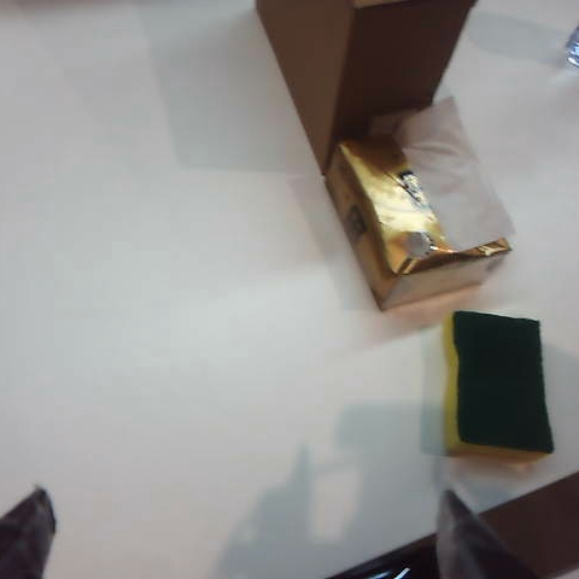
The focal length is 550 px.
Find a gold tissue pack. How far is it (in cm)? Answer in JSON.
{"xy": [410, 262], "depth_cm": 40.9}
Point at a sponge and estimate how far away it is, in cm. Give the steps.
Location: (496, 395)
Edge pixels: (499, 316), (499, 456)
Apparent size = 456 − 316 = 140 px
Physical size ≈ 10.5 cm
Depth = focal length × physical size / apparent size = 550 × 10.5 / 140 = 41.2 cm
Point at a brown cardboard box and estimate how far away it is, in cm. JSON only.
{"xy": [360, 59], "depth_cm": 39.3}
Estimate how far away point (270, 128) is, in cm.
52.7
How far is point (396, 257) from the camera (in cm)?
41.4
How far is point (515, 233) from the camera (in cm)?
50.2
